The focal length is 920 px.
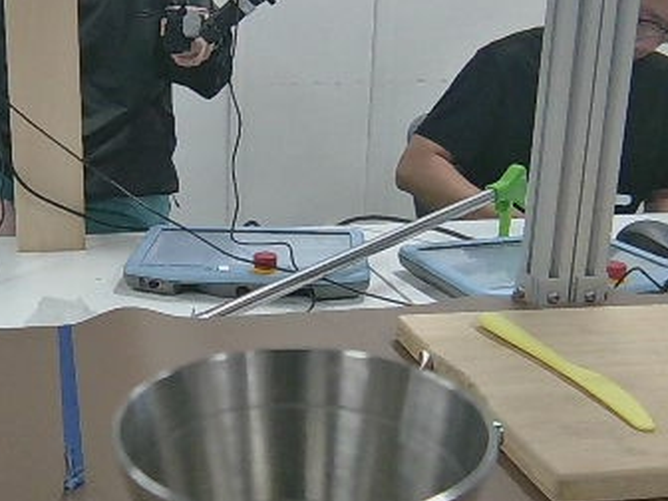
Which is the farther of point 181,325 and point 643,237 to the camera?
point 643,237

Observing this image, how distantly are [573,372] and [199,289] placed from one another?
1.922 ft

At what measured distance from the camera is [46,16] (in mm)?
1178

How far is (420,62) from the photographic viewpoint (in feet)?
8.981

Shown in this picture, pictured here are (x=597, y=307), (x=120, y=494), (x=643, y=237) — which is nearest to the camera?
(x=120, y=494)

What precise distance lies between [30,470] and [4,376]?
13.0 centimetres

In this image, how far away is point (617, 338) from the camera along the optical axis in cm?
65.6

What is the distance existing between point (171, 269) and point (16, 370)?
20.12 inches

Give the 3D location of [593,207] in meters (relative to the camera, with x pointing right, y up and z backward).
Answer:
(0.200, 0.033, -0.748)

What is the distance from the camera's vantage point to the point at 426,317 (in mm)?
680

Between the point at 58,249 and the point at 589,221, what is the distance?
76.8 cm

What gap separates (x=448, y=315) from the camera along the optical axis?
0.687m

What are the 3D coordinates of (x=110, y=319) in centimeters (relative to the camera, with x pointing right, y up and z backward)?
(-16.9, -5.2, -68.8)

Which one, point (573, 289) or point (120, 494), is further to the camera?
point (573, 289)

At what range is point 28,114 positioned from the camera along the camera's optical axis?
3.940 ft

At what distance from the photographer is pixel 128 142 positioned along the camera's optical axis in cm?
160.6

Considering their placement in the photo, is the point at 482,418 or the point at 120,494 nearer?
the point at 482,418

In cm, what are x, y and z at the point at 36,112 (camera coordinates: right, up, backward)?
(-39.7, 18.6, -120.3)

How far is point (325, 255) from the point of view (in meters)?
1.162

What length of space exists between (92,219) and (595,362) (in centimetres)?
113.9

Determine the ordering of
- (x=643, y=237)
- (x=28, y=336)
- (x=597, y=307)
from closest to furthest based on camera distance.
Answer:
(x=28, y=336) < (x=597, y=307) < (x=643, y=237)

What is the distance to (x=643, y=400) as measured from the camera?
556mm

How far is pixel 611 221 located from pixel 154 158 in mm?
1057
